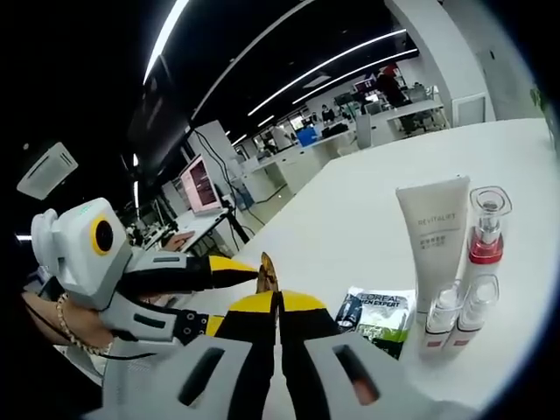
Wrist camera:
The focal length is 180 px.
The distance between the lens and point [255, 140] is 491 cm.
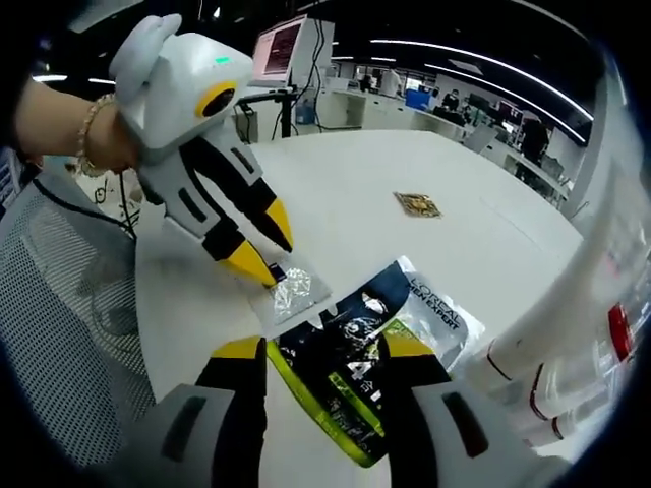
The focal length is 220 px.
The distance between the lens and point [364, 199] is 30 cm.
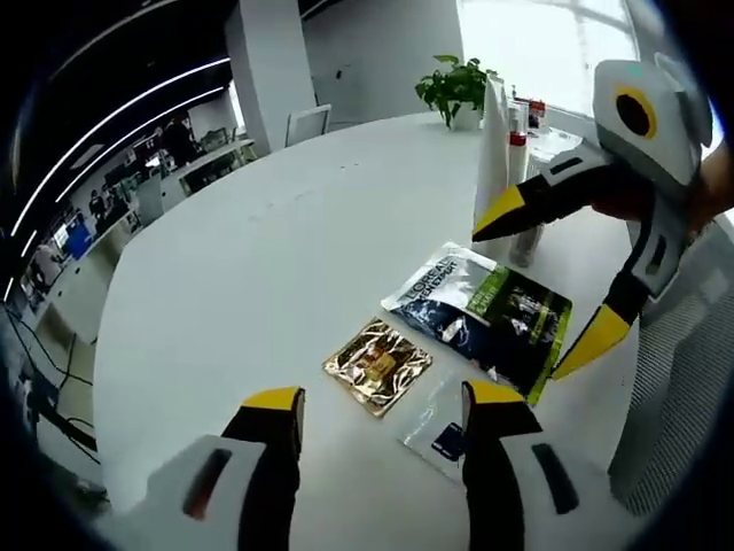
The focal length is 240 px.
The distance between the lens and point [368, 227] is 32 cm.
